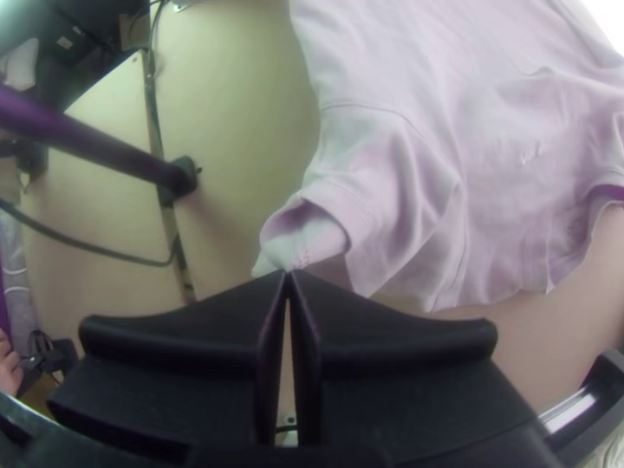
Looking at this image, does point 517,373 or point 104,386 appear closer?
point 104,386

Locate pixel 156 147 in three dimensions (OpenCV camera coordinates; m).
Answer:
(-0.197, -0.106, 0.329)

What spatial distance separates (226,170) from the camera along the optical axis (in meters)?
0.310

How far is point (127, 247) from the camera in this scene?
1.085ft

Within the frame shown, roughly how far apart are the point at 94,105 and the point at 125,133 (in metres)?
0.118

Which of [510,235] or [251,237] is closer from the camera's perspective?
[510,235]

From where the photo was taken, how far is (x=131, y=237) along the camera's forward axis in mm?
331

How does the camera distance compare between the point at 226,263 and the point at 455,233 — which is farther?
the point at 226,263

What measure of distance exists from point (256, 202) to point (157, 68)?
10.45 inches

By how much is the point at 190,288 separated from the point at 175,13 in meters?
0.425

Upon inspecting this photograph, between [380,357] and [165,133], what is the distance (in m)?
0.377

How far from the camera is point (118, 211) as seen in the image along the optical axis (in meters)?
0.337

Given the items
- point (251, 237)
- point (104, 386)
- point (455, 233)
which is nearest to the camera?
point (104, 386)

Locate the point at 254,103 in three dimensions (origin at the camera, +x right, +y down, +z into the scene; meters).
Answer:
(-0.064, -0.147, 0.310)

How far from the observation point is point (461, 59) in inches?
9.60

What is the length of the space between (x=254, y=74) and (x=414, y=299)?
29.9 centimetres

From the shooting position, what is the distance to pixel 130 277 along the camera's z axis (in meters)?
0.328

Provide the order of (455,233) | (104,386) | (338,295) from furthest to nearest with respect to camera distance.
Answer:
1. (455,233)
2. (338,295)
3. (104,386)

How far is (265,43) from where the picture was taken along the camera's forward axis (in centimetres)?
31.2

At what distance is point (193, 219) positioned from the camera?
0.314 meters

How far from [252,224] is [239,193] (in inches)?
1.42

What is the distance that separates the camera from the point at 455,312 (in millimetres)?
255

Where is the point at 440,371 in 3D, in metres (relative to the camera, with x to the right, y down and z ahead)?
(0.021, 0.023, 0.042)
